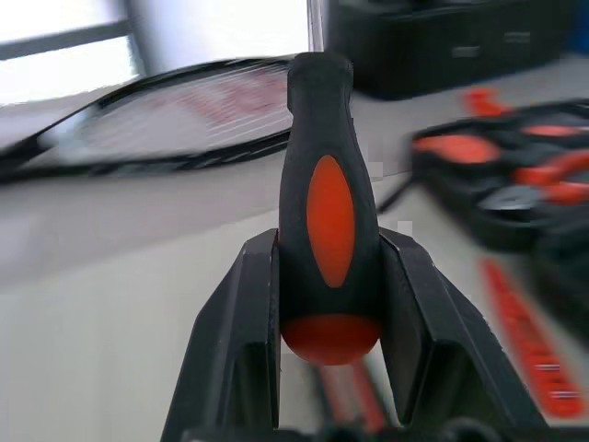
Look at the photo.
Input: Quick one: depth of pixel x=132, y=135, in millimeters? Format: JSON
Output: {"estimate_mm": 377}
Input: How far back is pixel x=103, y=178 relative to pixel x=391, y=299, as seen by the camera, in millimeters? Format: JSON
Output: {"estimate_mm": 256}
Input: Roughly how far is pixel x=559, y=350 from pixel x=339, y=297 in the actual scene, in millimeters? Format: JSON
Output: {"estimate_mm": 167}
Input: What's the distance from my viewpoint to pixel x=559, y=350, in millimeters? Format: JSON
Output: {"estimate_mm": 178}
